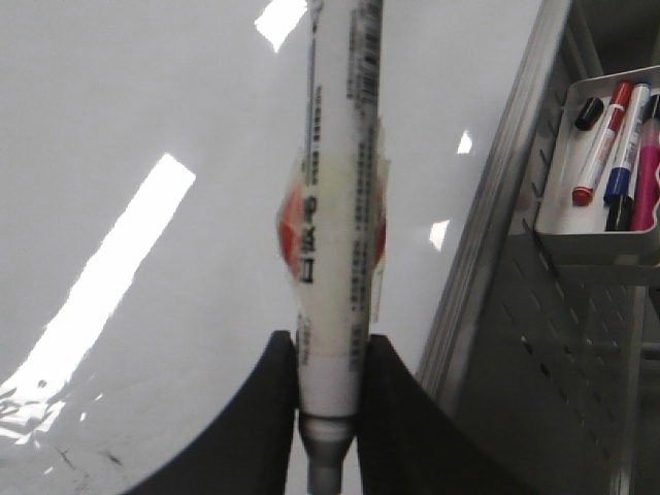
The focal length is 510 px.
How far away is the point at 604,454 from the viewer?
0.490 meters

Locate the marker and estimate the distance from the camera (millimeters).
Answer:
[335, 207], 101 millimeters

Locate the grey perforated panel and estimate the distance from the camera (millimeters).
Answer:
[557, 392], 423 millimeters

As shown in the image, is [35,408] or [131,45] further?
[131,45]

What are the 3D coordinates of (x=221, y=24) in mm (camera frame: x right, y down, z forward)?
(-64, -119, 301)

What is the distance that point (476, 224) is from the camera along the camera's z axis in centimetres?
25.0

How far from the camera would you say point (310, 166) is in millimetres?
101

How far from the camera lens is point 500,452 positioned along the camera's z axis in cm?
33.9

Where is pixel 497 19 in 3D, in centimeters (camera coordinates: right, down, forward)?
(11.0, -13.6, 33.6)

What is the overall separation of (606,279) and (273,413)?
434 mm

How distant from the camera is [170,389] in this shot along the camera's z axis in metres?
0.197

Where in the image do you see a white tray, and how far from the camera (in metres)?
[598,241], 0.401 metres

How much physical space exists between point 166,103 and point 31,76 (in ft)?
0.225

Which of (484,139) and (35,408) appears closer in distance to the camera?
(35,408)

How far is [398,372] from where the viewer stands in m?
0.095

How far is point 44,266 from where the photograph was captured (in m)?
0.215

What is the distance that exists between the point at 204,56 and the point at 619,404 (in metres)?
0.537

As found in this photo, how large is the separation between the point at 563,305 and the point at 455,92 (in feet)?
0.848

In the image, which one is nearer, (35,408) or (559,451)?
(35,408)

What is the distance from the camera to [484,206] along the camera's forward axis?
0.256 meters
